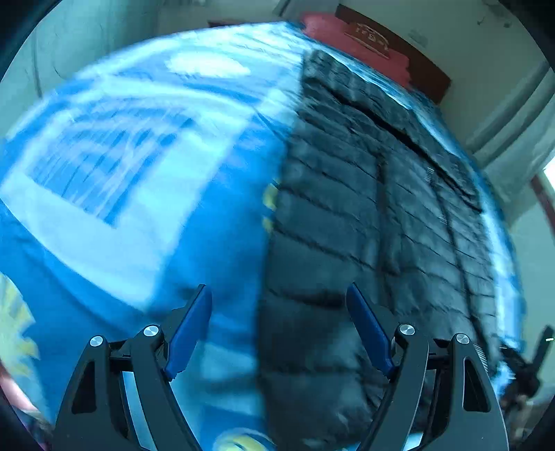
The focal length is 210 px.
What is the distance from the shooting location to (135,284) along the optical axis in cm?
9.7

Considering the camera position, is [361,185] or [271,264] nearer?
[271,264]

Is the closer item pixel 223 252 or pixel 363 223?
pixel 223 252

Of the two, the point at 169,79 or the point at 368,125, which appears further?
the point at 368,125

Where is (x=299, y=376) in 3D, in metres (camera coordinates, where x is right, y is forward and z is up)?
(0.011, 0.095, -0.077)

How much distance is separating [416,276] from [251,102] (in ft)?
0.845

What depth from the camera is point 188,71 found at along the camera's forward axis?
0.219 m

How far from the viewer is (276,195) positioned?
0.161 m

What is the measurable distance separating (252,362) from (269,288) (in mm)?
44

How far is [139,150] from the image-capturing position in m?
0.136

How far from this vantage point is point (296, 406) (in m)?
0.086

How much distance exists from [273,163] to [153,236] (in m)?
0.114

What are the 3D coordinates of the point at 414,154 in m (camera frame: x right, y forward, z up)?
(0.237, 0.299, 0.139)

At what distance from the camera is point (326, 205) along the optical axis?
0.168 m

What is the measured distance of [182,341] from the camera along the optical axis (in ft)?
0.225

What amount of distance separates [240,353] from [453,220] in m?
0.367

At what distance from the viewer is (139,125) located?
0.479 feet
